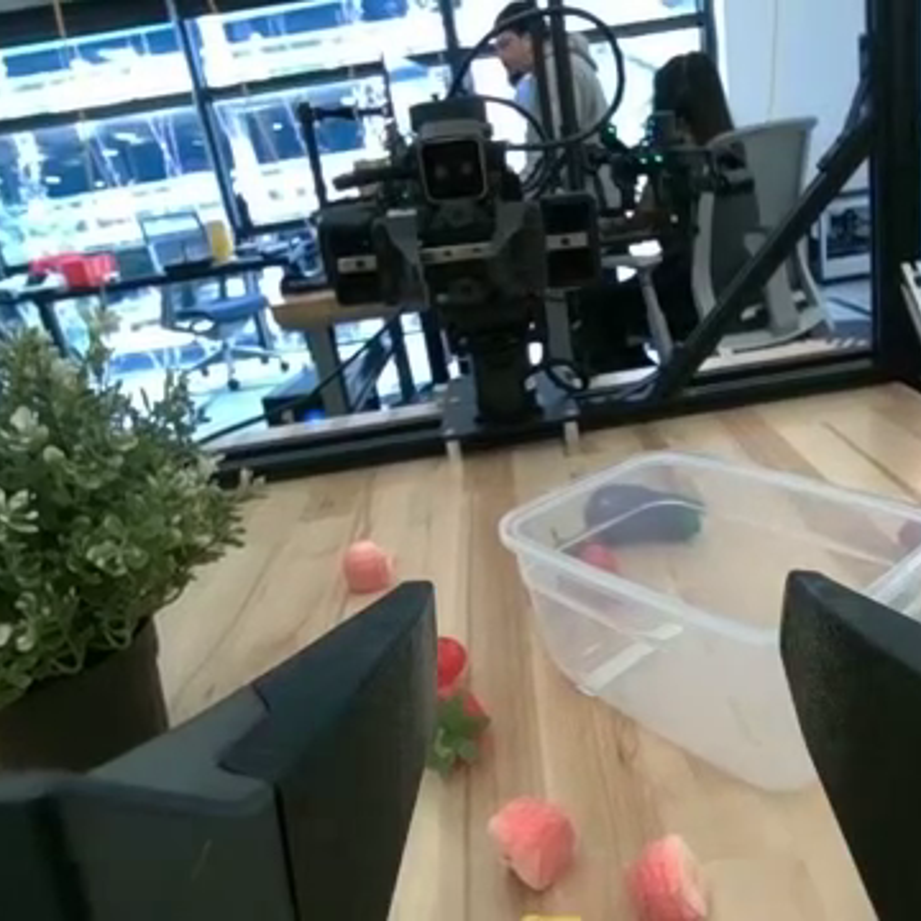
side-to-side offset of the strawberry at (533, 832) from fingertips
Answer in inches. Just the number. Positive means right.
=> -0.3
From the tips of the fingers, how far forward along the approach axis is the strawberry at (533, 832) in inches? Just the number.
=> 5.4
